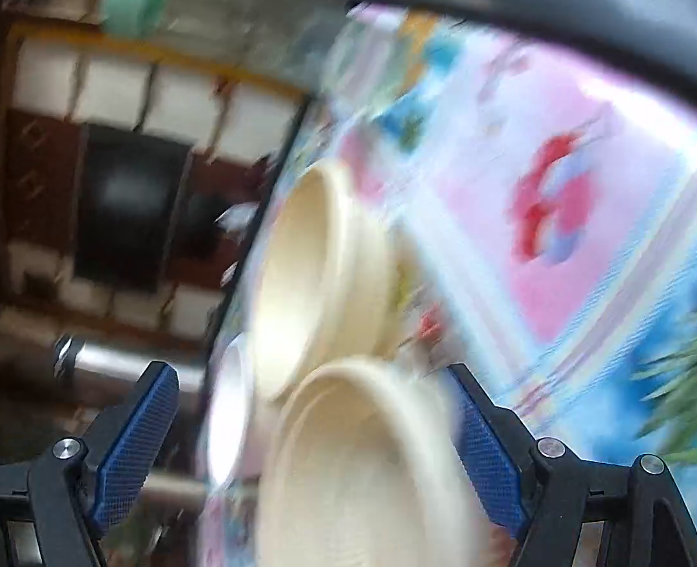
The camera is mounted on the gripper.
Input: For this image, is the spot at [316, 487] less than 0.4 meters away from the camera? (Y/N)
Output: Y
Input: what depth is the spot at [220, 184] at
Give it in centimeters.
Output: 232.0 centimeters
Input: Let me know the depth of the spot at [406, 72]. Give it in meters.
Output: 0.233 meters
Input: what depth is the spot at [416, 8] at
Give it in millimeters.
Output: 228 millimeters
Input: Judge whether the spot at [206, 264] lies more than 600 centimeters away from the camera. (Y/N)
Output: N
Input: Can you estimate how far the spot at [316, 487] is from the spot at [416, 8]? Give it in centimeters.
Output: 30.2 centimeters
